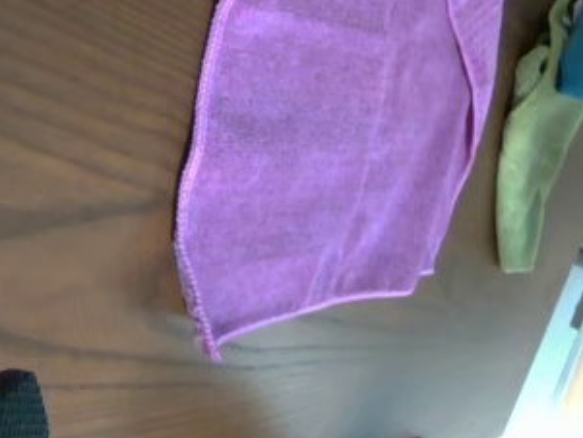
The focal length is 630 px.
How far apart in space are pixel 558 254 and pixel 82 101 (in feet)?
2.493

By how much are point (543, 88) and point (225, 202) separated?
1.090 ft

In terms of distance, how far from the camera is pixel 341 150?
355 mm

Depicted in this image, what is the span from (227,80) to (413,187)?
0.678 feet

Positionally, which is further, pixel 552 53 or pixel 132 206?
pixel 552 53

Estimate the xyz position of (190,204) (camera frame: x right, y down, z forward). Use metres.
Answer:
(-0.043, -0.007, 0.278)

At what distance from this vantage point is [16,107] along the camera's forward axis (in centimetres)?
20.7

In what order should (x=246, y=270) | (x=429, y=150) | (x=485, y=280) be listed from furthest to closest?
(x=485, y=280)
(x=429, y=150)
(x=246, y=270)

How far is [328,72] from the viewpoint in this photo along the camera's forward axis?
321 millimetres

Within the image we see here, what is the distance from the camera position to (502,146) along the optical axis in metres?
0.535

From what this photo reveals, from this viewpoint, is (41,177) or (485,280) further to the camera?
(485,280)

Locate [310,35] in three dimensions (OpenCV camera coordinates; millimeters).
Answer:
(10, -89, 301)

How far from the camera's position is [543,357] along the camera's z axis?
100.0 cm

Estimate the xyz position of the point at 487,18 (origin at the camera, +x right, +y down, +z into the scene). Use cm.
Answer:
(13.9, -14.2, 43.2)

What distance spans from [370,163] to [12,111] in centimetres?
22.6

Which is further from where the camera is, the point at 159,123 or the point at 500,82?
the point at 500,82

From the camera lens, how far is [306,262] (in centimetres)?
36.7

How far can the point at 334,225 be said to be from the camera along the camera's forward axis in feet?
1.241

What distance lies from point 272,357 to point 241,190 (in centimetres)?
12.6

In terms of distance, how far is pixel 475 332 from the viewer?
0.672 meters

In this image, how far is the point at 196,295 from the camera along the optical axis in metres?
0.298

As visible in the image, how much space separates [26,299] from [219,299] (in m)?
0.101

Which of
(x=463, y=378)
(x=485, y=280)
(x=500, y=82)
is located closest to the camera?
(x=500, y=82)
